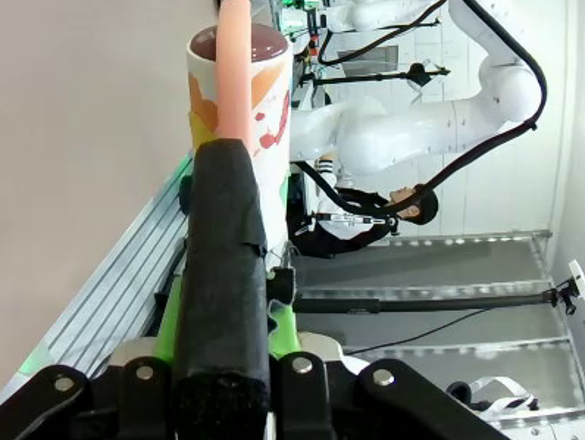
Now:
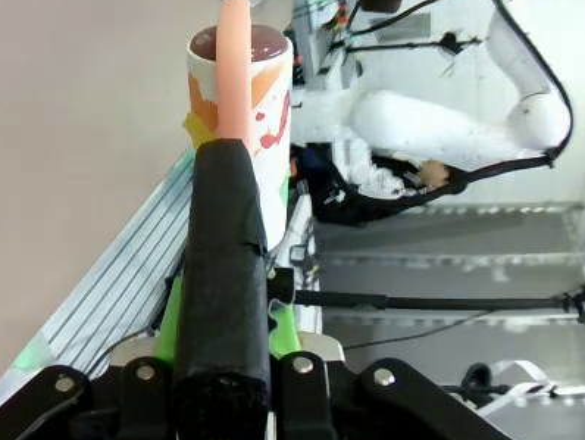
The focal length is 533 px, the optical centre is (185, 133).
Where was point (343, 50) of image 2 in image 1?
[312, 83]
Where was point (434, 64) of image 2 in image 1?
[402, 94]
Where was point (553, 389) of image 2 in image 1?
[533, 402]
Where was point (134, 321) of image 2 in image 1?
[127, 333]
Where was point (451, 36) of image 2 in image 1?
[419, 66]
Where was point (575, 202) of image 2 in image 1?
[541, 230]
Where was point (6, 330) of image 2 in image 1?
[26, 318]
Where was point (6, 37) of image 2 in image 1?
[35, 20]
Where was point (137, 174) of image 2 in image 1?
[144, 173]
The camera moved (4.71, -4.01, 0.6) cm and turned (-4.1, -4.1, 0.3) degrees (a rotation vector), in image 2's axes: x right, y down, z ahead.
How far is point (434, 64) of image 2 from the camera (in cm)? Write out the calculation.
In image 1: (402, 94)
Lens distortion: too large to triangulate
Depth ≈ 353.8 cm
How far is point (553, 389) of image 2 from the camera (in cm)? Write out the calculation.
In image 1: (533, 402)
Lens distortion: too large to triangulate
Depth ≈ 121.5 cm
